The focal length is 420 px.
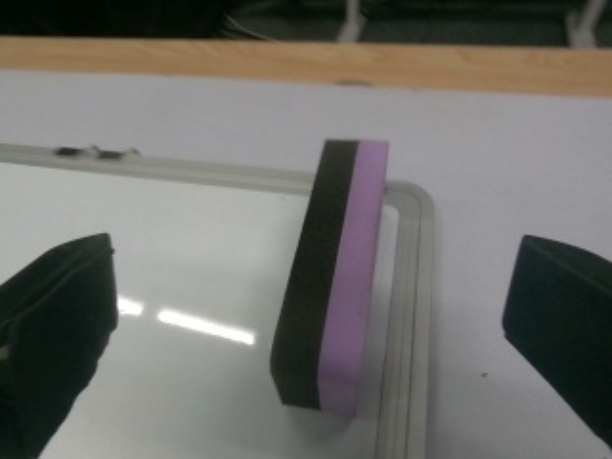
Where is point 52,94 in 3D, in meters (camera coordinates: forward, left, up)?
(0.338, 0.219, 0.117)

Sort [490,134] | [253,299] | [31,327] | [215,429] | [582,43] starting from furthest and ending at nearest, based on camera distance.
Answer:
[582,43] → [490,134] → [253,299] → [215,429] → [31,327]

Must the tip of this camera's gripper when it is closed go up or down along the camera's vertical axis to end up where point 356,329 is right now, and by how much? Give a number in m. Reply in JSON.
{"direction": "down", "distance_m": 0.025}

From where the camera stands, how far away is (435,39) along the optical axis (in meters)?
1.571

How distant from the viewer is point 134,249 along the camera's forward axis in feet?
0.711

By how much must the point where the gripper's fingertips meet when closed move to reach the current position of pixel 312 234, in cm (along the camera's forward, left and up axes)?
(4.2, -0.4, 0.5)

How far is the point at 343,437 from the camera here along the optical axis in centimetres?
15.9

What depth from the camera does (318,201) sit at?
0.538 feet

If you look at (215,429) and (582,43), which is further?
(582,43)

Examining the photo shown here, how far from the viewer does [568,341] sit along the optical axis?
0.080m

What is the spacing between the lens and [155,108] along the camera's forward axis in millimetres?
315

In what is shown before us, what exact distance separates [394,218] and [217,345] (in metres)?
0.110

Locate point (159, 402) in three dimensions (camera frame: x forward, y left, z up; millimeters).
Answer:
(168, 61, -72)

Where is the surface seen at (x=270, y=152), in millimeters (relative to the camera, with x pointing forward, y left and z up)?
(273, 24, 51)

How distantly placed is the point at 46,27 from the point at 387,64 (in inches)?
54.28

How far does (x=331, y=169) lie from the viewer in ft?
0.575

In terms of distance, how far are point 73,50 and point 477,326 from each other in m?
0.466

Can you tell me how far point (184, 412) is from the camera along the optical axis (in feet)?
0.542

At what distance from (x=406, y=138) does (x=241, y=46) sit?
0.716ft

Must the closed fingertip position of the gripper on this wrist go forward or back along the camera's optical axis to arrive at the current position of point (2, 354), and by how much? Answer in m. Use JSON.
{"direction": "back", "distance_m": 0.060}

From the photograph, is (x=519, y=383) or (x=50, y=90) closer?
(x=519, y=383)

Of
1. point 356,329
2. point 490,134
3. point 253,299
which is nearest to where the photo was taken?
point 356,329

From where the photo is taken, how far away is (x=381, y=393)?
0.168m

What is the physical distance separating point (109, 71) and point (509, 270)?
0.381m

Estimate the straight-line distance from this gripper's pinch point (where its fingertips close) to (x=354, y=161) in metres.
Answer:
0.076

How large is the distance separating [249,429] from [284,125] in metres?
0.200

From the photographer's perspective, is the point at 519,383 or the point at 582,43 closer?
the point at 519,383
